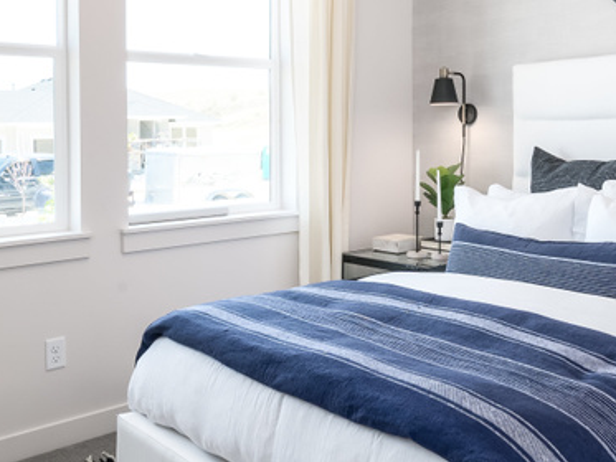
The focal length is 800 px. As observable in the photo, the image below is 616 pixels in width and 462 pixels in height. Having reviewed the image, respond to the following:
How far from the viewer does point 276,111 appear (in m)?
3.85

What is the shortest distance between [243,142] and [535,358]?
2256 mm

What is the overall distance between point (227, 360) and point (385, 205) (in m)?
2.32

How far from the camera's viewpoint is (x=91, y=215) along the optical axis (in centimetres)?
320

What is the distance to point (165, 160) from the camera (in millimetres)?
3517

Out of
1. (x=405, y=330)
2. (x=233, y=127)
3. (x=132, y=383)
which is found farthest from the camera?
(x=233, y=127)

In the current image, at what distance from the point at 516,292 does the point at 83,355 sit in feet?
5.71

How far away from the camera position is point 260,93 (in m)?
3.82

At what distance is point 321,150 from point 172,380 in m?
1.70

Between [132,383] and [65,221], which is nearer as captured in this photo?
[132,383]

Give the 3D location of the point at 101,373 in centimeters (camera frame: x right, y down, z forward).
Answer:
(-80, 54, 332)

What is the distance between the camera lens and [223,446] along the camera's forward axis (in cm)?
205

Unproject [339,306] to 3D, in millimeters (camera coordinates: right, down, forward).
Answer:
(94, 201, 2342)

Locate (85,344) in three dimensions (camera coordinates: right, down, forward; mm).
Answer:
(-855, 415, 3258)

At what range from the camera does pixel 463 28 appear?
398 centimetres

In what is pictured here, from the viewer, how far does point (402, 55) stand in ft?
13.9

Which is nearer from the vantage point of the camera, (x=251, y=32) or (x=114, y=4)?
(x=114, y=4)

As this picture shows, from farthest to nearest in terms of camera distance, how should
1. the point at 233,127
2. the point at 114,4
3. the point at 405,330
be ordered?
the point at 233,127 > the point at 114,4 > the point at 405,330

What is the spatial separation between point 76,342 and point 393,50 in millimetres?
2150

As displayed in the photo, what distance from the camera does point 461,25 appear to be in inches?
157

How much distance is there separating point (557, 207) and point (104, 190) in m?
1.73

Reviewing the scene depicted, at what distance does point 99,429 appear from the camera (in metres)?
3.33

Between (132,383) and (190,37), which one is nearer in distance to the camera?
(132,383)
